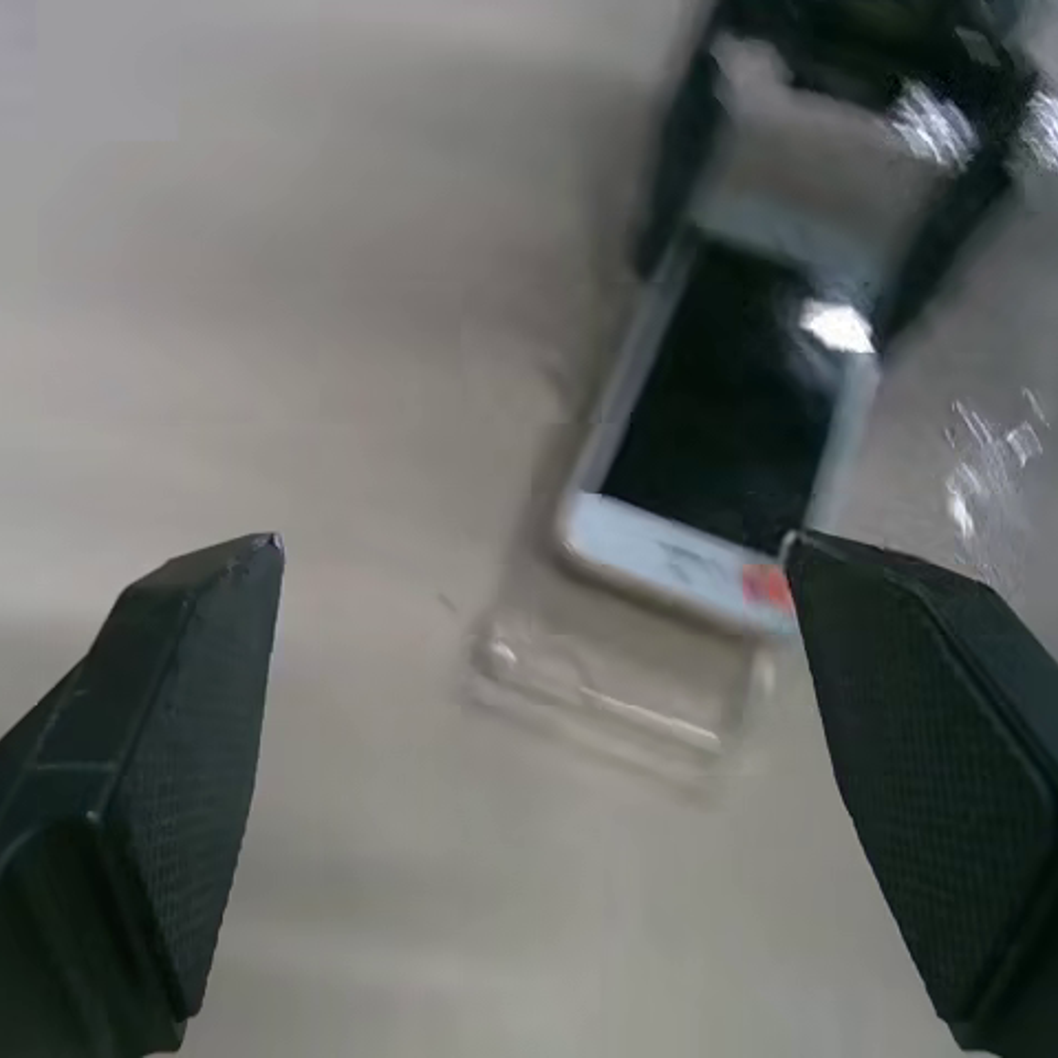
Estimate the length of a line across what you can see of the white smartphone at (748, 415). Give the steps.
Actual size ≈ 6.1 cm
Edge pixels: (618, 366), (851, 455)
Size in the image = √((851 - 618)² + (455 - 366)²) = 249 px
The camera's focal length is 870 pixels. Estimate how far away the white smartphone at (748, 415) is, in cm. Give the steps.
Distance from the camera = focal length × actual size / size in the image = 870 × 6.1 / 249 = 21.3 cm
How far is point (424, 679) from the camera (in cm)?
18.7
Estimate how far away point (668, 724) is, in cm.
18.6
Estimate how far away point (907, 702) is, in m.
0.074
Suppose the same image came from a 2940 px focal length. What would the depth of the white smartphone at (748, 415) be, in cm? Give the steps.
Distance from the camera = focal length × actual size / size in the image = 2940 × 6.1 / 249 = 72.0 cm
